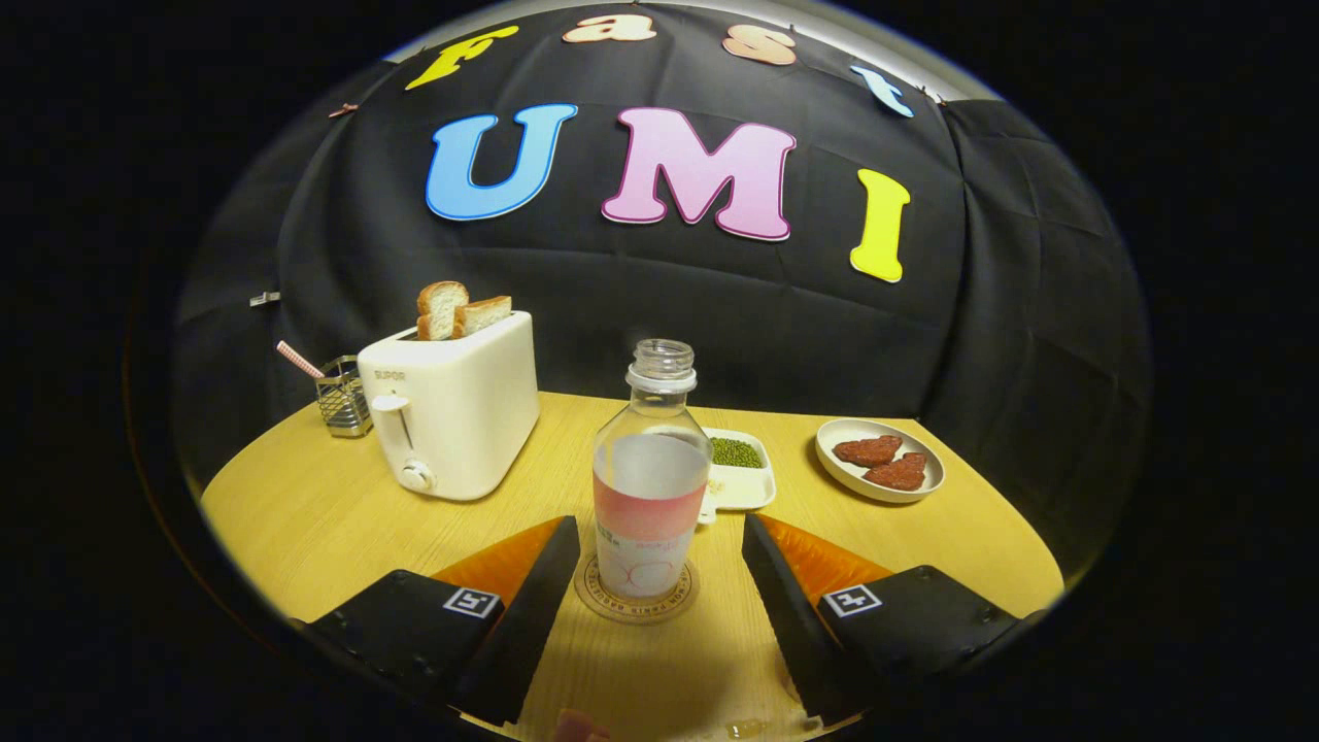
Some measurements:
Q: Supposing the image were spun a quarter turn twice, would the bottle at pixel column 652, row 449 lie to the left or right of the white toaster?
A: left
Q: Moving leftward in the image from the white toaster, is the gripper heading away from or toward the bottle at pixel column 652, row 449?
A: away from
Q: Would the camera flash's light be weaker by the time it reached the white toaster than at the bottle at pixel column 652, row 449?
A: yes
